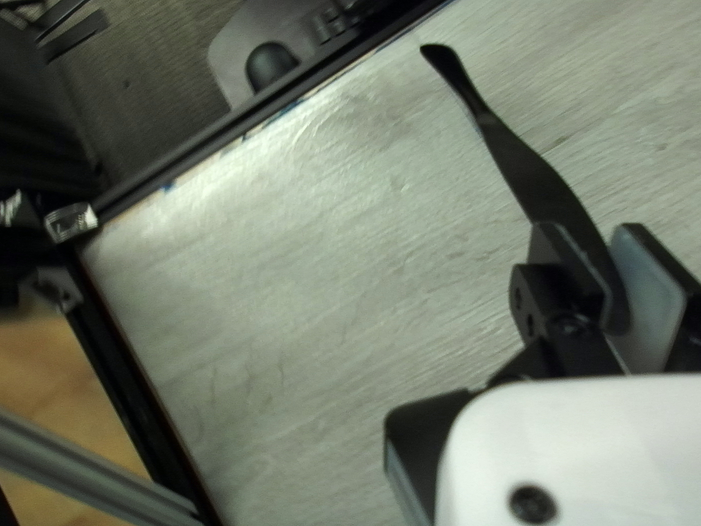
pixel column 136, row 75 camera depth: 52.5 in
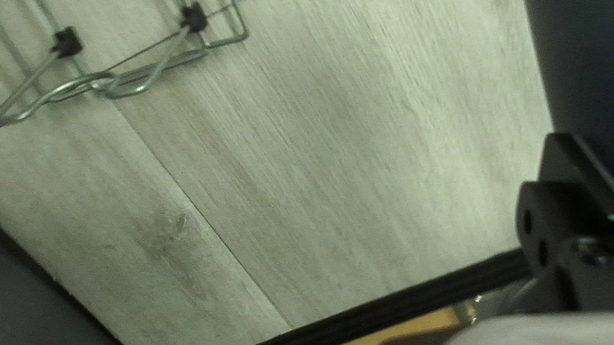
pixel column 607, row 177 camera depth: 5.0 in
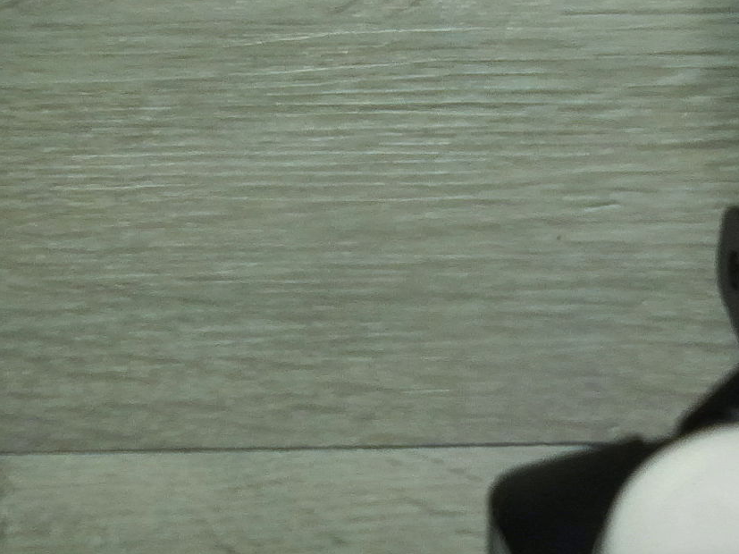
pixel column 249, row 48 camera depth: 10.0 in
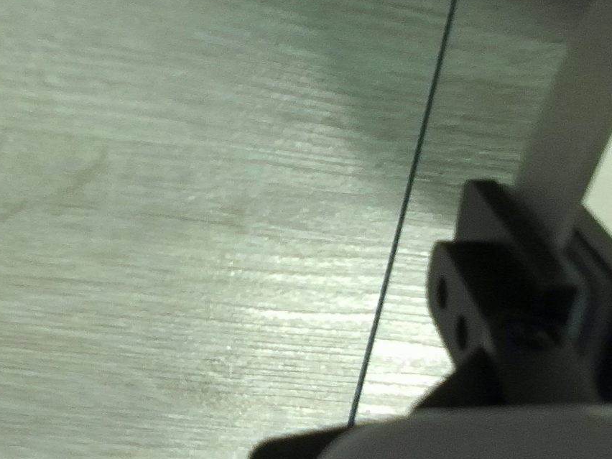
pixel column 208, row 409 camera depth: 12.3 in
